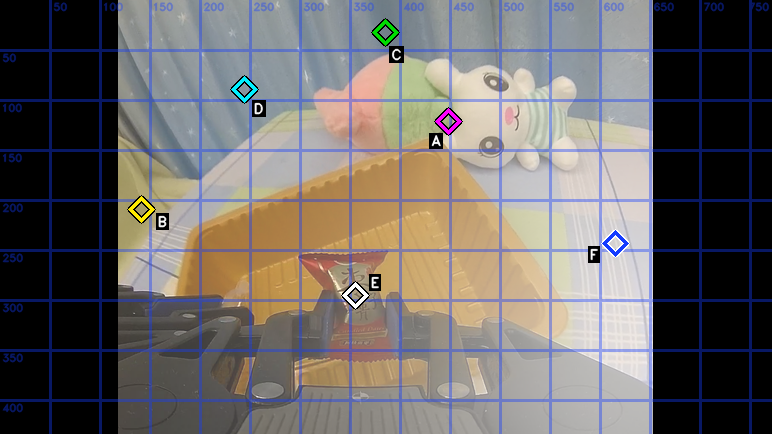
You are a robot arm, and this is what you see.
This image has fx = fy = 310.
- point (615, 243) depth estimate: 25.2 centimetres.
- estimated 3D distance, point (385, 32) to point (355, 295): 59.3 centimetres.
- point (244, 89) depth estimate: 73.2 centimetres.
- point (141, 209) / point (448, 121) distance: 123.7 centimetres.
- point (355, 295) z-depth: 12.6 centimetres.
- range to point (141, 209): 100.1 centimetres.
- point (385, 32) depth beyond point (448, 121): 20.7 centimetres.
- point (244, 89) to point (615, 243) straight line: 84.6 centimetres.
